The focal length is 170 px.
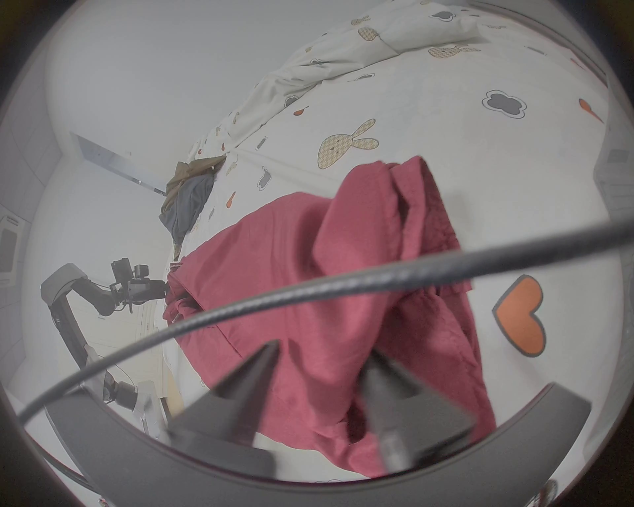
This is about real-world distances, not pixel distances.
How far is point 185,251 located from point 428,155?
733 mm

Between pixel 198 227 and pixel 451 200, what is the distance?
0.662 meters

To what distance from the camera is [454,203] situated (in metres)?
0.093

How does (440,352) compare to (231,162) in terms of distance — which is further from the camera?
(231,162)

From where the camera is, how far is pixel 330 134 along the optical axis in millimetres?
202

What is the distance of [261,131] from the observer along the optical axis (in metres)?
0.437

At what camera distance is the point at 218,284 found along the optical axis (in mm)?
176

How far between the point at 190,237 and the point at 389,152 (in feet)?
2.232

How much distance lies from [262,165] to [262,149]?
0.086 m

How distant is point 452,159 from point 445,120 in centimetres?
5.1

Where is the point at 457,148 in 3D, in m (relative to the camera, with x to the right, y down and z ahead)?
(0.112, -0.084, 0.098)

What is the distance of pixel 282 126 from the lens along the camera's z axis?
331 mm

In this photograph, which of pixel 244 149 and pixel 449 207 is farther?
pixel 244 149

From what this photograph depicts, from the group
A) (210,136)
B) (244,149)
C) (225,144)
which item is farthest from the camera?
(210,136)

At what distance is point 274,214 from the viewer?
0.510 ft

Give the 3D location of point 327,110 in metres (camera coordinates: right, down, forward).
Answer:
(0.018, -0.237, 0.231)

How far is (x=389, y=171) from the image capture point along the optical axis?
0.253 feet

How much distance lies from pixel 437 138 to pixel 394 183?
0.329ft

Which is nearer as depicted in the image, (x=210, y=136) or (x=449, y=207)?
(x=449, y=207)

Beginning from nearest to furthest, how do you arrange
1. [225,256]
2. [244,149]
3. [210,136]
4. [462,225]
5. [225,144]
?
[462,225]
[225,256]
[244,149]
[225,144]
[210,136]

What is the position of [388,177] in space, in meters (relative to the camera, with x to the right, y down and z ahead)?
(0.035, -0.036, 0.074)

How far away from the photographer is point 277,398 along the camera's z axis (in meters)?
0.100

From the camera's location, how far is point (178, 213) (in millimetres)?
543
